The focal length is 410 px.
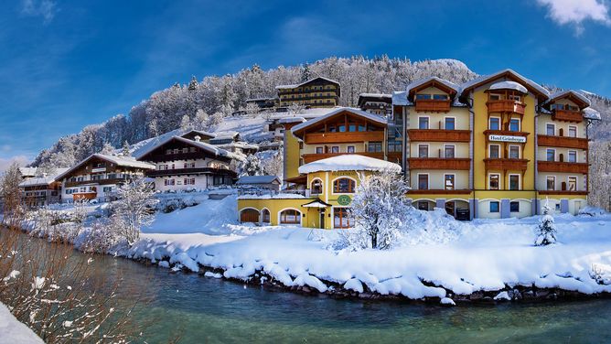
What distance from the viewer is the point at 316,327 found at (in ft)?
52.1

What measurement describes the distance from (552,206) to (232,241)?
97.8ft

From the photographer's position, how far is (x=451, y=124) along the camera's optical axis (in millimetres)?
38375

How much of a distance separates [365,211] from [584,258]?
38.7ft

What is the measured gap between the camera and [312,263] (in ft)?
74.2

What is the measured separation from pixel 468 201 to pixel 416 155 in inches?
246

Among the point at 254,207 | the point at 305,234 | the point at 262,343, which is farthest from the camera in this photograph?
the point at 254,207

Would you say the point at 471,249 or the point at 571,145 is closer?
the point at 471,249

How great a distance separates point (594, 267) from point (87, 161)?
231 feet

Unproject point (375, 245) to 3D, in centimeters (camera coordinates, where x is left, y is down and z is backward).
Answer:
(-427, 450, -2492)

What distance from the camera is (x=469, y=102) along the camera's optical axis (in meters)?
38.0

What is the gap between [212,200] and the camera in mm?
46906

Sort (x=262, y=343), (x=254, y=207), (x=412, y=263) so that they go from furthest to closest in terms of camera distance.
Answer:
1. (x=254, y=207)
2. (x=412, y=263)
3. (x=262, y=343)

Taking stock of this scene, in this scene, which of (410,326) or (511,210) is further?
(511,210)

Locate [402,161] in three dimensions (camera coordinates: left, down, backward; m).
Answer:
(-9.25, -1.00, -38.75)

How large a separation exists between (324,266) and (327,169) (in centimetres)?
1202

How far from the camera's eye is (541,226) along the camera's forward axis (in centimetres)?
2420

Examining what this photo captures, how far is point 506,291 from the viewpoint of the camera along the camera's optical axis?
19.8 m

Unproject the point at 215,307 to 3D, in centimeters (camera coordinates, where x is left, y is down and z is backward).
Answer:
(406, 612, -1841)

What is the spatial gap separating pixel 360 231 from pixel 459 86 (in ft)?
69.9

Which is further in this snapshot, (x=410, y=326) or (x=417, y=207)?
(x=417, y=207)

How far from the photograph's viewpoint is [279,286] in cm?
2192

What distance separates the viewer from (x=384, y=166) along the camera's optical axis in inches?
1230
